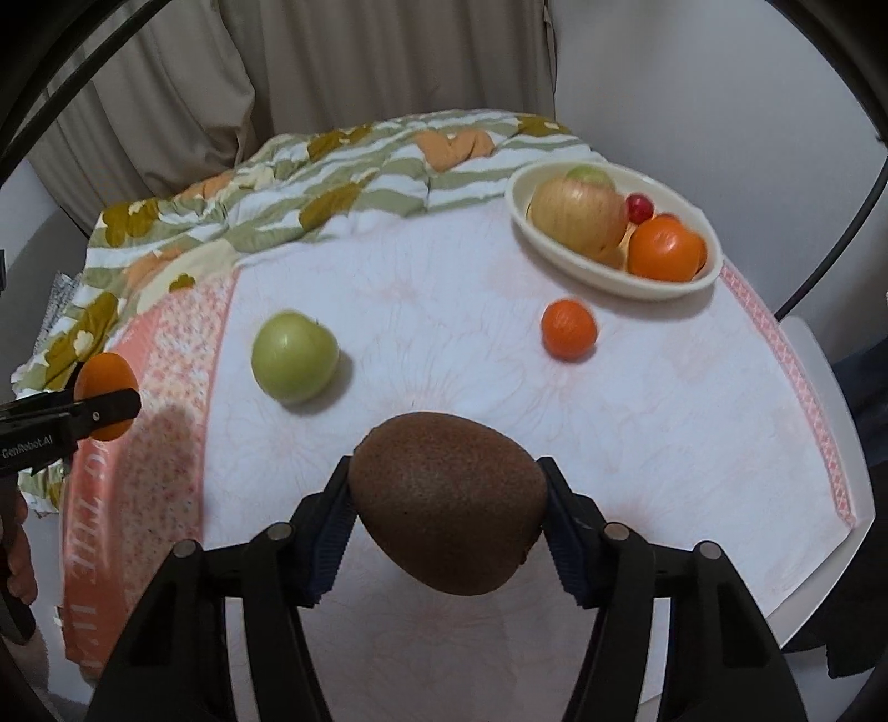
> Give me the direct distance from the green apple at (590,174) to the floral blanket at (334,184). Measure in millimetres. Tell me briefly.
Estimated: 668 mm.
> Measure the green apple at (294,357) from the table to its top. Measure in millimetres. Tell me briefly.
It's 47 mm tall.
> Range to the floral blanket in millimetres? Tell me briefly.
The floral blanket sits about 693 mm away.
